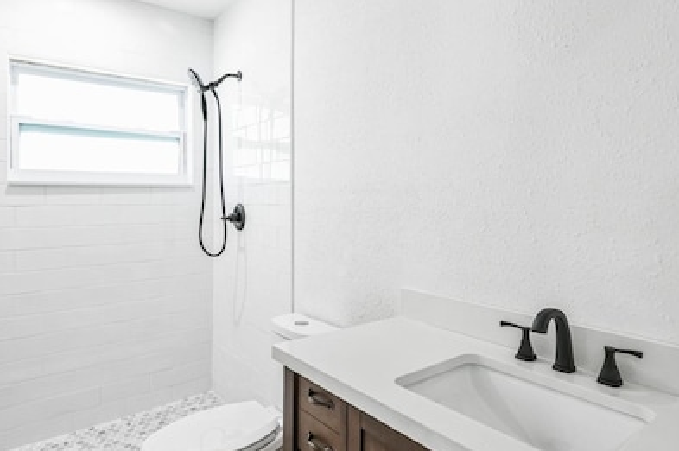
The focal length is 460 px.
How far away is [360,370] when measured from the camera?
1.15 meters

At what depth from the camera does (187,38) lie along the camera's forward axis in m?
2.99

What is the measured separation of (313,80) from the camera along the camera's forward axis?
2078mm

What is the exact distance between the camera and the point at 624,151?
1019 millimetres

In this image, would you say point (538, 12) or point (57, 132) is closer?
point (538, 12)

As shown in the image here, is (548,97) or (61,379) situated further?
(61,379)

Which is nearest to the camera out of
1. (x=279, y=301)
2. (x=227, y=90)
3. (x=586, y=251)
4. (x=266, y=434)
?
(x=586, y=251)

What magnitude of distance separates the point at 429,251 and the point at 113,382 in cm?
223

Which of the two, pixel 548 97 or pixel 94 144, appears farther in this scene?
pixel 94 144

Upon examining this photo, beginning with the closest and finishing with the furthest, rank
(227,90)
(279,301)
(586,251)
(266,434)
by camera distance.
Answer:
(586,251)
(266,434)
(279,301)
(227,90)

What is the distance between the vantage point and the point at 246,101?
2.67 meters

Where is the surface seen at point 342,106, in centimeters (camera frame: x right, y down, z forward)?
(2, -51, 191)

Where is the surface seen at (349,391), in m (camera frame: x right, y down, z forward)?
(0.03, 0.37, 1.07)

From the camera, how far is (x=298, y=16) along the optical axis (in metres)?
2.17

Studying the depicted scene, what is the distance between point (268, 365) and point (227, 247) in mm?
822

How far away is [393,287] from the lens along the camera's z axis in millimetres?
1706

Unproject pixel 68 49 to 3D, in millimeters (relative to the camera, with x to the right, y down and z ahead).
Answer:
(-1499, -997, 2614)

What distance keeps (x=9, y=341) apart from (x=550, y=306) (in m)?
2.68

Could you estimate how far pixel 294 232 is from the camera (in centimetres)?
228

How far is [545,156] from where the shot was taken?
1183 mm

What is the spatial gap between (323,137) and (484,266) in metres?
0.99

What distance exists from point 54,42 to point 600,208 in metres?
2.84

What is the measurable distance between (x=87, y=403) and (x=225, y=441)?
4.63 feet
